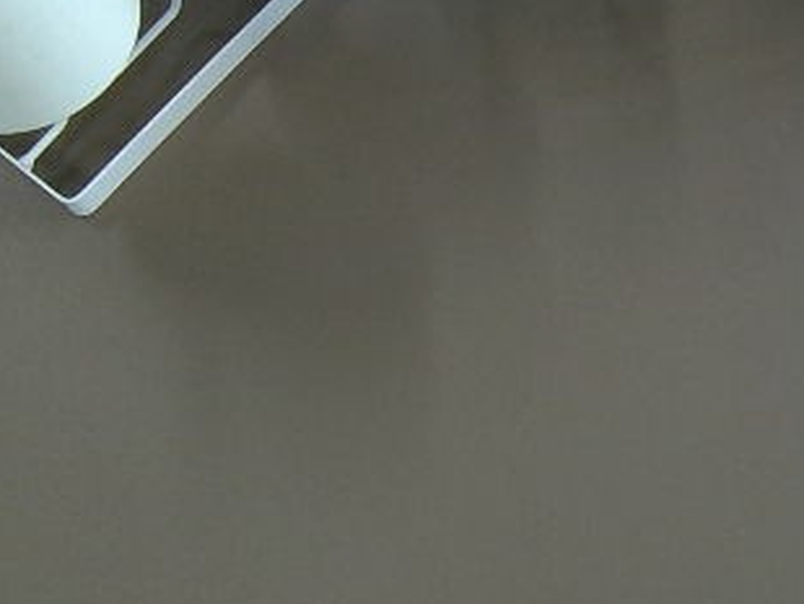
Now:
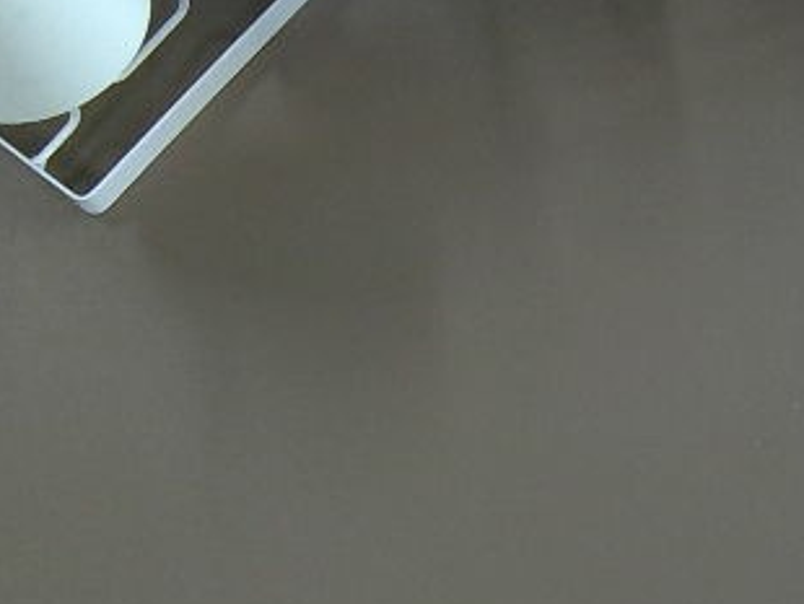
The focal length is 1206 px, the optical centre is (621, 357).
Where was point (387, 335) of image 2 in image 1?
[376, 347]
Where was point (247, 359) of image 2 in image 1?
[234, 367]
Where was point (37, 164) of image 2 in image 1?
[24, 164]
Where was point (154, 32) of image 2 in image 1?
[146, 31]
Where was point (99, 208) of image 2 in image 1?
[86, 210]
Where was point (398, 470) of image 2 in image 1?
[383, 484]
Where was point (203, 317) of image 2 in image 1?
[191, 324]
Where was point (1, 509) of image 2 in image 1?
out of view
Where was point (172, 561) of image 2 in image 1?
[155, 570]
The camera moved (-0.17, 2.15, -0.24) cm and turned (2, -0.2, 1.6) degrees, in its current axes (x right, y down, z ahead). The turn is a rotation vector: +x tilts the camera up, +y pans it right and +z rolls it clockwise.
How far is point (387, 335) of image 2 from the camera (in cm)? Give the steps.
Match in image 1: (376, 347)
Lens distortion: small
With the camera's turn undone = (376, 347) rotated by (-2, 0.2, -1.6) degrees = (381, 396)
Parallax in y = 396 - 335 = 61 px
Pixels from centre = 396 - 357 = 39 px
Depth = (focal length * move down - pixels from centre * move ahead) / parallax = (1206 * 2.15 - 39 * (-0.24)) / 61 = (2592.9 - (-9.36)) / 61 = 2602.26 / 61 = 42.7 cm
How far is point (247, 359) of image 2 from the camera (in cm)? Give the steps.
Match in image 1: (234, 367)
Lens distortion: small
With the camera's turn undone = (234, 367) rotated by (-2, 0.2, -1.6) degrees = (239, 420)
Parallax in y = 420 - 359 = 61 px
Pixels from centre = 420 - 357 = 63 px
Depth = (focal length * move down - pixels from centre * move ahead) / parallax = (1206 * 2.15 - 63 * (-0.24)) / 61 = (2592.9 - (-15.12)) / 61 = 2608.02 / 61 = 42.8 cm
